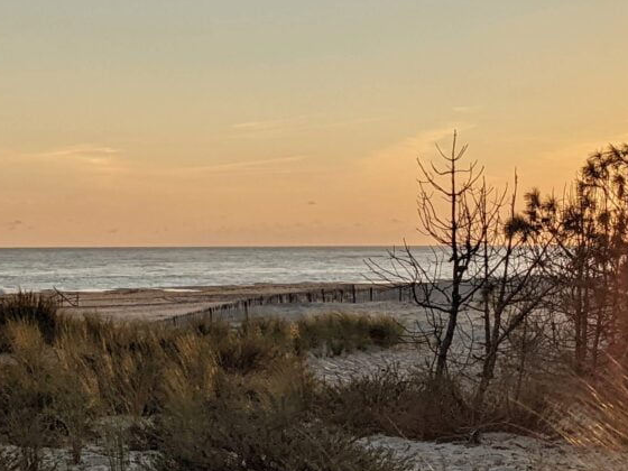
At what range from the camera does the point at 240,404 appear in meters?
8.83

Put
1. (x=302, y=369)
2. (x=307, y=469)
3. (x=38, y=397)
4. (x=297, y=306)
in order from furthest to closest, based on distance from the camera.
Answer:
(x=297, y=306)
(x=302, y=369)
(x=38, y=397)
(x=307, y=469)

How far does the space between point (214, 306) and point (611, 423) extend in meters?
32.1

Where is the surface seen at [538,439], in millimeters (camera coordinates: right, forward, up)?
(2110, 9567, -1911)

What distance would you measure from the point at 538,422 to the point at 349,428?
9.39ft

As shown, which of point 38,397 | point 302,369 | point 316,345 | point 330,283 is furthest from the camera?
point 330,283

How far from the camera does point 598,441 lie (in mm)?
5509

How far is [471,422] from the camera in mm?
9923

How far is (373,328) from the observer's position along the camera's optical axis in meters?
24.4

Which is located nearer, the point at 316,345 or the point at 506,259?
the point at 506,259

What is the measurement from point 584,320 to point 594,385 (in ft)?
4.30

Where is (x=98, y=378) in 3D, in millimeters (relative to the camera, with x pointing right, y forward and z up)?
(-2552, 12017, -1692)

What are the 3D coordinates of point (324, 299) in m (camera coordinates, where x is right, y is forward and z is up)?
(0.47, 44.89, -2.85)

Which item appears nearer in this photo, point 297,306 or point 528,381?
point 528,381

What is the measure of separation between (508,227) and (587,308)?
1284 mm

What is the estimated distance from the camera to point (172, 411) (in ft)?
29.1

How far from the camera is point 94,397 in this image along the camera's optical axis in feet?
35.7

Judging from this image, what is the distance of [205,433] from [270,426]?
50 cm

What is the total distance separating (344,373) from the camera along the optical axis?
16575mm

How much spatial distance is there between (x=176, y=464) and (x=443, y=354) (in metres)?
4.40

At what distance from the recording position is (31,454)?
746 centimetres

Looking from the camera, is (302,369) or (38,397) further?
(302,369)

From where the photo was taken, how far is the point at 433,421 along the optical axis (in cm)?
994
